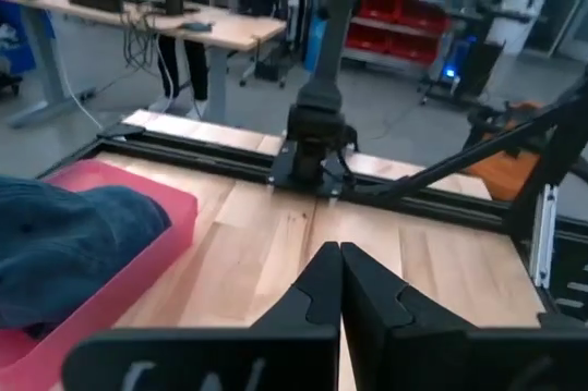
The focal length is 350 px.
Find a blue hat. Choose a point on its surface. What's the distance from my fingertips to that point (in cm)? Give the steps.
Where the fingertips would meet: pixel (341, 260), depth ~ 11.0 cm
Blue hat: pixel (49, 239), depth ~ 31.5 cm
Ahead = object depth - fingertip depth = 31.5 - 11.0 = 20.5 cm
Right of the fingertips ~ -24.4 cm
Down from the fingertips ~ 1.7 cm
Distance = sqrt(ahead**2 + right**2 + down**2) = sqrt(20.5**2 + (-24.4)**2 + 1.7**2) = 31.9 cm
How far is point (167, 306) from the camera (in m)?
0.398
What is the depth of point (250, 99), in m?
3.223
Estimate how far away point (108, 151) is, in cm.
62.9
